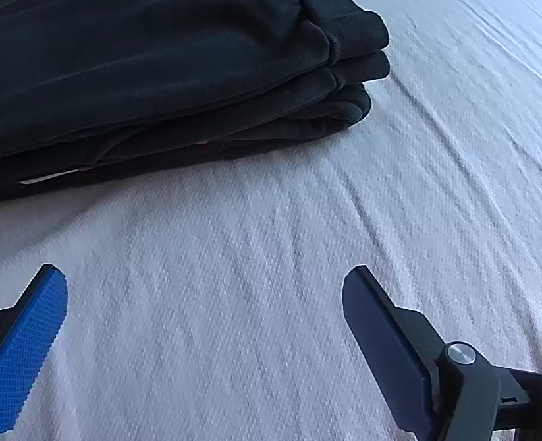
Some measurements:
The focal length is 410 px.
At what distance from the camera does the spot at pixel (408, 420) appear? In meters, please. 0.077m
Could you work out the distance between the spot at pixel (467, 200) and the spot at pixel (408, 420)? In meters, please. 0.156m
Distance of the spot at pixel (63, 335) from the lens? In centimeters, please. 16.2cm
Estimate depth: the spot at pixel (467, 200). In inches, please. 8.0in
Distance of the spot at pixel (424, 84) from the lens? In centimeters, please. 24.7cm
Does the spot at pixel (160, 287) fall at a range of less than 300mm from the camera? Yes
